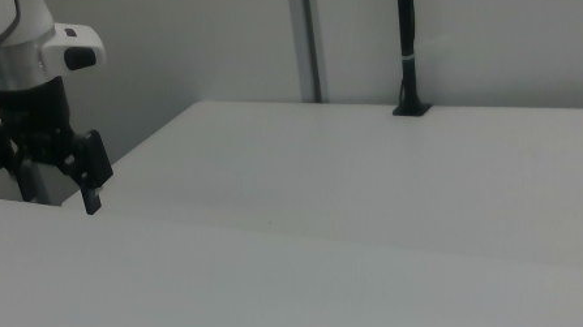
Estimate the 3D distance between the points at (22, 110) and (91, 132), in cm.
7.7
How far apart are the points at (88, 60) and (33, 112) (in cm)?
8.0
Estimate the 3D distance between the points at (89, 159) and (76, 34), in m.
0.13
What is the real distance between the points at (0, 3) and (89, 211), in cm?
27.3
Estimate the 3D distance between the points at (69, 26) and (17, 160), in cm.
16.6
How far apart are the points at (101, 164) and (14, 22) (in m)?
0.20
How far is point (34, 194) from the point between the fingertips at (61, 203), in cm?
4.4
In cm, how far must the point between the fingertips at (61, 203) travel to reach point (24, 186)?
4.9
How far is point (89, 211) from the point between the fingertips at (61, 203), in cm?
4.9
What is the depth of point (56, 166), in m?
0.89
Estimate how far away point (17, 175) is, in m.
0.95
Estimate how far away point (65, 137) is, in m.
0.87
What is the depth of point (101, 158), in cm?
88.7
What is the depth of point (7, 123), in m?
0.85
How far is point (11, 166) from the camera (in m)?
0.93
